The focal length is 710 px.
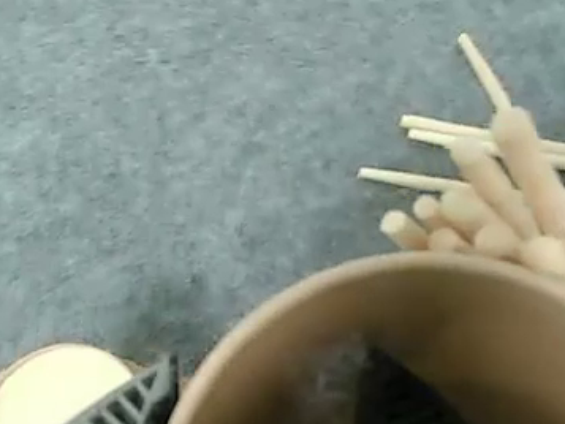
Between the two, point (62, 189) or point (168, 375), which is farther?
point (62, 189)

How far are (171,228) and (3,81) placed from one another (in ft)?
0.482

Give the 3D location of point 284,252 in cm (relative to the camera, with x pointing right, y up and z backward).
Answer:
(0.1, -1.9, -33.9)

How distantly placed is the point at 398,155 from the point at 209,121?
9.9 cm

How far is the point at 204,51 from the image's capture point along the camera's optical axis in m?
0.396

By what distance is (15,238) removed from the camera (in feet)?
1.195

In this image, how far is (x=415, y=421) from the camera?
0.108m

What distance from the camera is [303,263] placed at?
0.335m

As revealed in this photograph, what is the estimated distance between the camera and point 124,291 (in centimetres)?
34.3

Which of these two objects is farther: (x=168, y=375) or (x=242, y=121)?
(x=242, y=121)

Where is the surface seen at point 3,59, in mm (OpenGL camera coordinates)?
(-163, 89, -418)

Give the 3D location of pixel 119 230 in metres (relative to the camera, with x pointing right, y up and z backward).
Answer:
(-0.082, -0.009, -0.358)

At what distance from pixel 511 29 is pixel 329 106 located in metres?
0.099

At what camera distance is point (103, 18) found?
41.7cm

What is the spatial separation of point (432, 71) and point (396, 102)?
0.024 m

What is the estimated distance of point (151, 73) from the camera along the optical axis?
397 mm

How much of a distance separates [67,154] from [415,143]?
18.3cm

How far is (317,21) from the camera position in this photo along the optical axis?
39.1 centimetres

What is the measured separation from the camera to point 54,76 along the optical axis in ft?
1.338

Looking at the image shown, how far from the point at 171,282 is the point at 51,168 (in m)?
0.099
